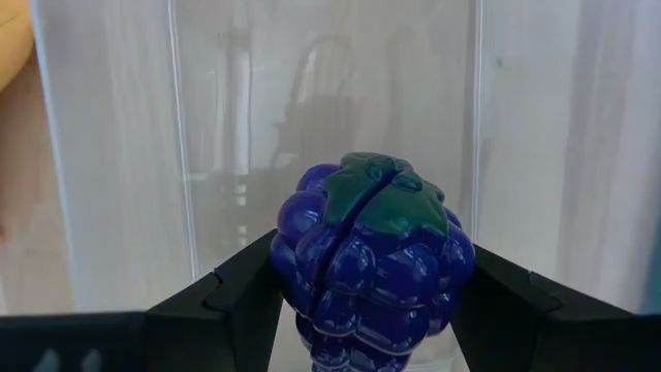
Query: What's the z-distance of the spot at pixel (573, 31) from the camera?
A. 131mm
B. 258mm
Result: A.
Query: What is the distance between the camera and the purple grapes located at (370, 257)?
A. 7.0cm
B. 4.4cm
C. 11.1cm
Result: A.
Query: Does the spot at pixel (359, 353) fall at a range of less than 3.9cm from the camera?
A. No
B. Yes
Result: A.
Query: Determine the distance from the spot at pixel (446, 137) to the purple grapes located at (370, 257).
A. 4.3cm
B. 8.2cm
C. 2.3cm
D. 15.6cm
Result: B.
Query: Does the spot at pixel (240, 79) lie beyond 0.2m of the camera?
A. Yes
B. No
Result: B.
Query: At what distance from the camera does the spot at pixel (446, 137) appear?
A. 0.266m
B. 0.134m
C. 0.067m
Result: B.
